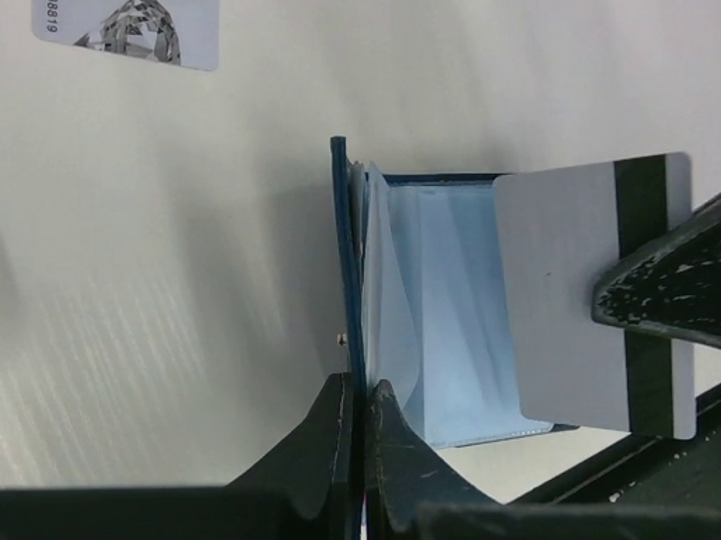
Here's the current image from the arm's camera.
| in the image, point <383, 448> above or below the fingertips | Below |
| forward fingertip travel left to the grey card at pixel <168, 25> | 103 mm |
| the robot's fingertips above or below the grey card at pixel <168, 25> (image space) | Below |
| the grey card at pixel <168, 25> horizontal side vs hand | Left |
